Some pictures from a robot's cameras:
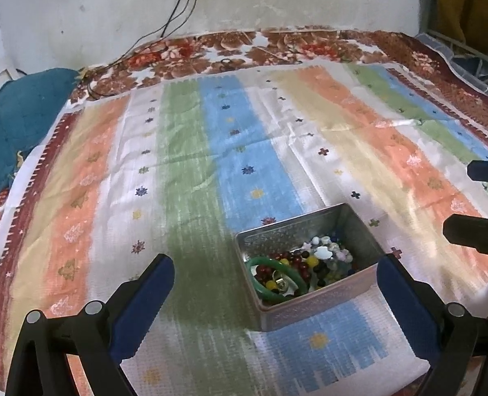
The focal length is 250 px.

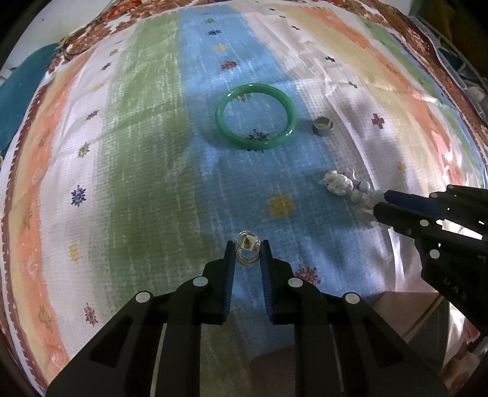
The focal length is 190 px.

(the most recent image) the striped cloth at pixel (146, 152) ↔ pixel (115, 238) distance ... 8.0 cm.
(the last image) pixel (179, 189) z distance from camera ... 14.1 cm.
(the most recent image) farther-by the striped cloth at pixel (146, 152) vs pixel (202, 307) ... 8.1 cm.
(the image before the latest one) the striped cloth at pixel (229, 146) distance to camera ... 47.5 cm.
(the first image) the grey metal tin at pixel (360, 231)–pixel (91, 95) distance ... 91.3 cm.
